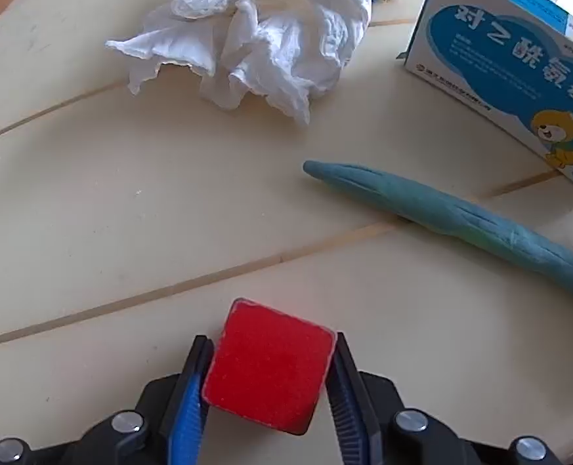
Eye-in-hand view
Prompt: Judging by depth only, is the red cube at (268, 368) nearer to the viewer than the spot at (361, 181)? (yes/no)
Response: Yes.

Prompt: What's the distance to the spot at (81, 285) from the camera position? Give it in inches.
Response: Around 5.2 inches.

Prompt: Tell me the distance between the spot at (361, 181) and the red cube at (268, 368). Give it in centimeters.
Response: Just about 7.3 centimeters.

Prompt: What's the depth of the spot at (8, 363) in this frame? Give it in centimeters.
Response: Maybe 12.1 centimeters.

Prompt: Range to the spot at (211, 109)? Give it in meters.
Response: Around 0.159 meters.

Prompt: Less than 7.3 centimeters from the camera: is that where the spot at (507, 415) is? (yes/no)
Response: No.

